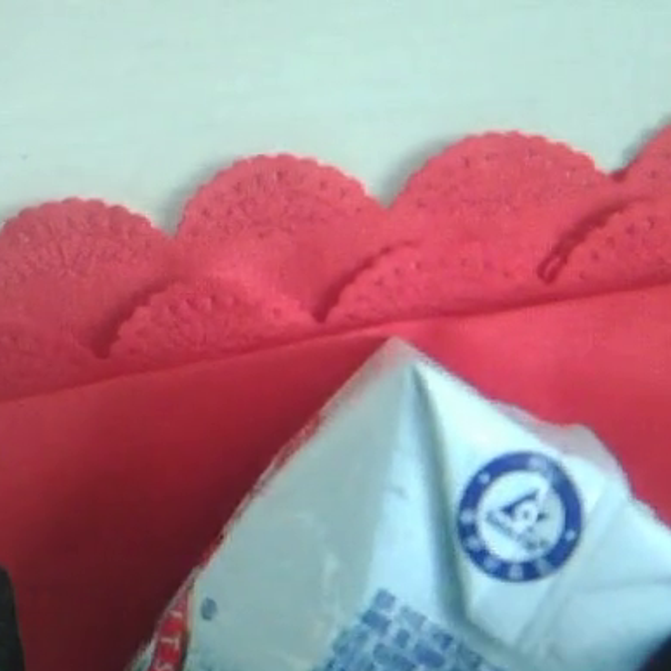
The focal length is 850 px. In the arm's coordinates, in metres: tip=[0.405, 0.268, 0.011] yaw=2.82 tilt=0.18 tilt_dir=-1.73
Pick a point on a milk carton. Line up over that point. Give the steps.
Milk carton: pixel (406, 642)
Where the gripper would land: (324, 622)
Offset right in the picture ≈ 0.009 m
Offset up in the picture ≈ 0.009 m (measured in the arm's xy plane; from this camera angle, the point appears below the landing spot)
Picture right, in the arm's axes = (cos(yaw), sin(yaw)) = (cos(2.82), sin(2.82)) = (-0.949, 0.316)
Picture up, in the arm's axes = (-sin(yaw), cos(yaw)) = (-0.316, -0.949)
Move = offset right × picture right + offset up × picture up = 0.009 × (-0.949, 0.316) + 0.009 × (-0.316, -0.949) = (-0.011, -0.006) m
New position = tip + move = (0.405, 0.268) + (-0.011, -0.006) = (0.394, 0.262) m
Distance to move = √((-0.011)² + (-0.006)²) = 0.013 m
Lined up already (within 0.02 m)? 0.013 < 0.02, so yes
